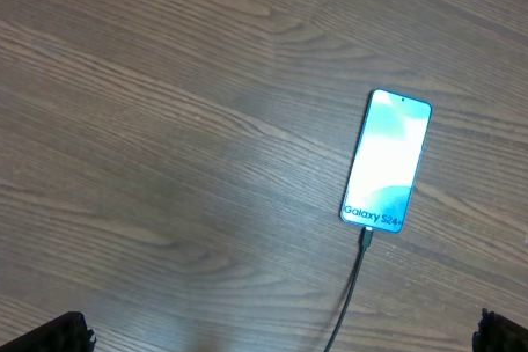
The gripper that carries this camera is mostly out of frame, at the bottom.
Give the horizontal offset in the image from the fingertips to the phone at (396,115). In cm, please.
right: 14.2 centimetres
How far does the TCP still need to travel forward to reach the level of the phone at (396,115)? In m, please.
0.362 metres
